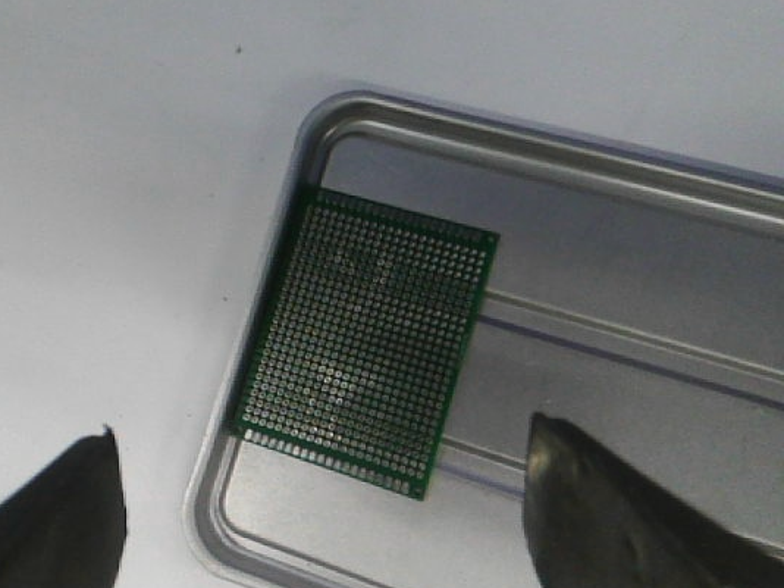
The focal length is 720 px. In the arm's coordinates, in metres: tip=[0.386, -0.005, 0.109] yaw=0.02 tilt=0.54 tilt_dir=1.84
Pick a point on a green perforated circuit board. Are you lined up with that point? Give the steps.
Green perforated circuit board: at (369, 340)
Spot straight below the gripper: (376, 445)
Gap right in the image ≈ -0.001 m
Gap up in the image ≈ 0.031 m
Image right, in the arm's axes = (cos(yaw), sin(yaw)) = (cos(0.02), sin(0.02)) = (1.000, 0.020)
Image up, in the arm's axes = (-sin(yaw), cos(yaw)) = (-0.020, 1.000)
Move = gap right · image right + gap up · image up = -0.001 · (1.000, 0.020) + 0.031 · (-0.020, 1.000) = (-0.002, 0.031) m
Goal = tip + move = (0.386, -0.005) + (-0.002, 0.031) = (0.384, 0.026) m
Distance to move = √((-0.002)² + 0.031²) = 0.031 m
Lined up (within 0.02 m)? 0.031 ≥ 0.02, so no
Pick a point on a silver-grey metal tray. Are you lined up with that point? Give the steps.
Silver-grey metal tray: at (549, 155)
Spot straight below the gripper: (376, 445)
Gap right in the image ≈ 0.055 m
Gap up in the image ≈ 0.084 m
Image right, in the arm's axes = (cos(yaw), sin(yaw)) = (cos(0.02), sin(0.02)) = (1.000, 0.020)
Image up, in the arm's axes = (-sin(yaw), cos(yaw)) = (-0.020, 1.000)
Move = gap right · image right + gap up · image up = 0.055 · (1.000, 0.020) + 0.084 · (-0.020, 1.000) = (0.053, 0.085) m
Goal = tip + move = (0.386, -0.005) + (0.053, 0.085) = (0.439, 0.080) m
Distance to move = √(0.053² + 0.085²) = 0.100 m
Lined up (within 0.02 m)? 0.100 ≥ 0.02, so no
